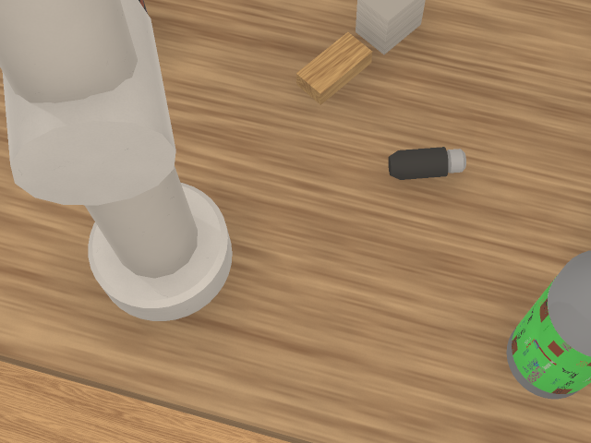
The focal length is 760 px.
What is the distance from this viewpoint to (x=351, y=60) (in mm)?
581

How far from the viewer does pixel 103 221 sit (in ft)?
1.368

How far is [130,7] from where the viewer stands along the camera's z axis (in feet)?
1.142

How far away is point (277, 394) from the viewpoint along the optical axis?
0.490 m

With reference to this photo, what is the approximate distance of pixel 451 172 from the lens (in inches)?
21.39

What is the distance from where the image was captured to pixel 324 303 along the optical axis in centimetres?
51.5

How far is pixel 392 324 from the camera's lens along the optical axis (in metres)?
0.507

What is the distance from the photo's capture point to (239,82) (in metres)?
0.593

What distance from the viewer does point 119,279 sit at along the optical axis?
0.489 metres

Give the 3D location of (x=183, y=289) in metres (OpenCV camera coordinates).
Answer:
(-0.071, 0.043, 0.485)

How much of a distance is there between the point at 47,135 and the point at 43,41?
0.044 m

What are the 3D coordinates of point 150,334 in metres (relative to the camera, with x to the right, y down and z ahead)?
(-0.096, 0.076, 0.510)

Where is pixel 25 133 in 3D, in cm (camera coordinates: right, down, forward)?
(-10.9, -3.6, 31.0)
